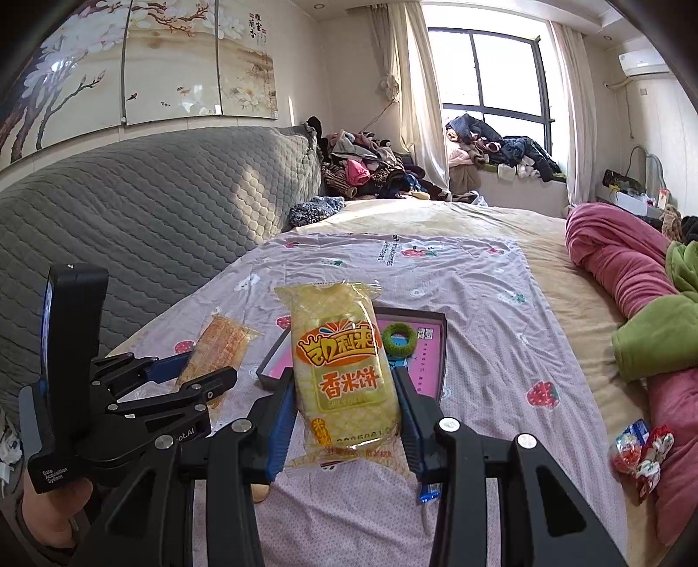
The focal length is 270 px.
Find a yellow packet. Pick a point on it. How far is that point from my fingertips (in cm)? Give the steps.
Where the fingertips would meet: at (348, 379), depth ≈ 12.9 cm
Yellow packet: at (345, 388), depth ≈ 9.8 cm
Ahead = object depth - fingertip depth = 9.8 - 12.9 = -3.1 cm
Right of the fingertips ≈ -0.2 cm
Down from the fingertips ≈ -0.5 cm
Straight-line distance = √(ahead² + right² + down²) = √((-3.1)² + (-0.2)² + (-0.5)²) = 3.1 cm
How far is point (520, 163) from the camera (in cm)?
202.0
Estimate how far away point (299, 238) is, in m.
1.02
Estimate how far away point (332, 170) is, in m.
1.80
